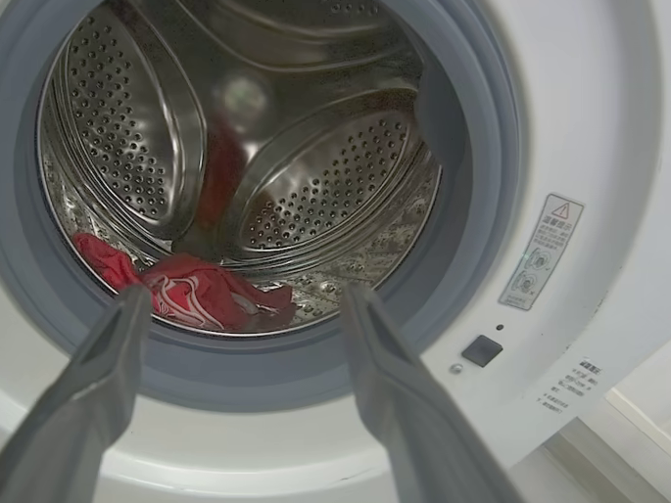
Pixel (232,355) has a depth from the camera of 41 cm.
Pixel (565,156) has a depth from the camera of 32 cm.
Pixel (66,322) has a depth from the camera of 32 cm.
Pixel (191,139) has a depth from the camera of 66 cm.
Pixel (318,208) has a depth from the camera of 75 cm.
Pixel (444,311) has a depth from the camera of 36 cm.
